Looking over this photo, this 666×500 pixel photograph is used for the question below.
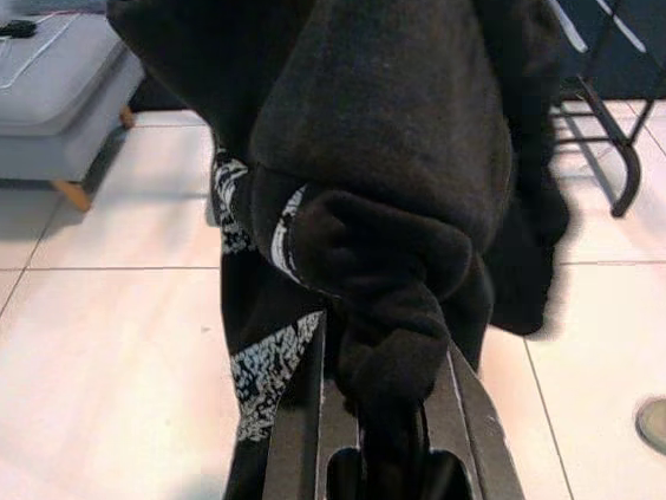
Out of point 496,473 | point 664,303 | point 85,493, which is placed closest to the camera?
point 496,473

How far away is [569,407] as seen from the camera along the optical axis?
0.796 metres

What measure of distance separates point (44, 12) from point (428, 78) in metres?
1.156

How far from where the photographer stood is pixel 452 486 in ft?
0.216

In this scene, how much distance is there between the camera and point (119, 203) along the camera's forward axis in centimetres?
101.8

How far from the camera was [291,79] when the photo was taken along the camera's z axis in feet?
0.249

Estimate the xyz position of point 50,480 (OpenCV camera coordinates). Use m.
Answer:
(-0.410, 0.334, 0.700)

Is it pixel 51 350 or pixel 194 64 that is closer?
pixel 194 64

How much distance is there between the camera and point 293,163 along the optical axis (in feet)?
0.230

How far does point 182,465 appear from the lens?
721 mm

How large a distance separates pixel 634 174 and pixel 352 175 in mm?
1347

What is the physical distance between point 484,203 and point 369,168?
0.021 m

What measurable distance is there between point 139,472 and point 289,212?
2.531 feet

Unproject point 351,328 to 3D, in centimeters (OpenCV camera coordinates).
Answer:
(0.3, 1.2, 7.6)

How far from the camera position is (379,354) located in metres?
0.072

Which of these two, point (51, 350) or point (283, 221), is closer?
point (283, 221)

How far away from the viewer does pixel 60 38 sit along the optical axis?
2.963 ft

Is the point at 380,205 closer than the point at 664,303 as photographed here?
Yes

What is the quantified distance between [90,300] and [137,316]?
0.311ft

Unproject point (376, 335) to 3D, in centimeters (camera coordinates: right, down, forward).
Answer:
(0.7, 1.3, 7.4)

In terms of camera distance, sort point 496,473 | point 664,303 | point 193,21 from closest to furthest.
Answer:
1. point 496,473
2. point 193,21
3. point 664,303

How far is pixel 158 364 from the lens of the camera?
2.680 feet

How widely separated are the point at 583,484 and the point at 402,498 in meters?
0.807
